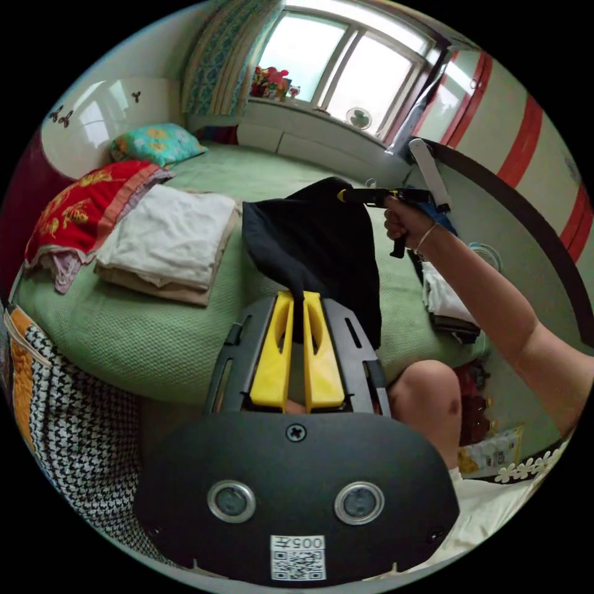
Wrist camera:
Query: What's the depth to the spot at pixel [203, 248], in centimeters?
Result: 34.9cm.
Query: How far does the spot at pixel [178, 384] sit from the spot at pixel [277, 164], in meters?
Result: 1.417m.
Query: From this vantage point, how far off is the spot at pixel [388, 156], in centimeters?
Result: 135.5cm.
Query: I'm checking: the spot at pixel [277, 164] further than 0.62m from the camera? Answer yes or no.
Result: Yes.
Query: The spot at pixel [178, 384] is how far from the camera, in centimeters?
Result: 26.0cm.
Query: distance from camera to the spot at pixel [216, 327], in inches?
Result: 12.8in.
